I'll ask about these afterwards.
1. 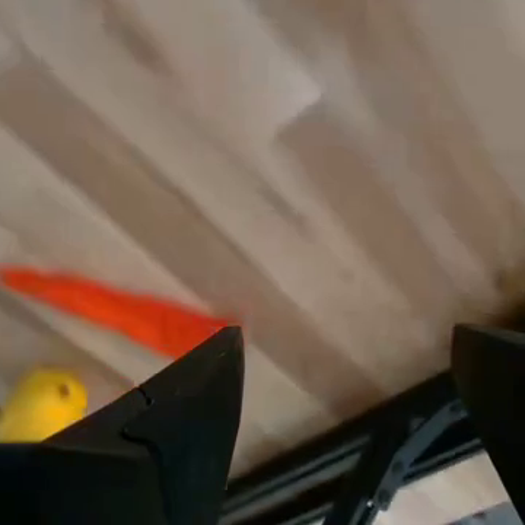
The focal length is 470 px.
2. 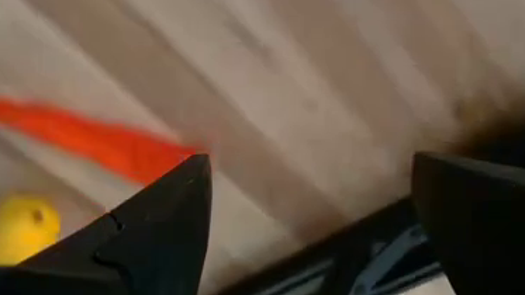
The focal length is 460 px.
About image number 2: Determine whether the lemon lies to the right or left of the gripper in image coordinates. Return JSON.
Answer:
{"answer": "left"}
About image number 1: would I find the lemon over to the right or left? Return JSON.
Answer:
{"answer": "left"}
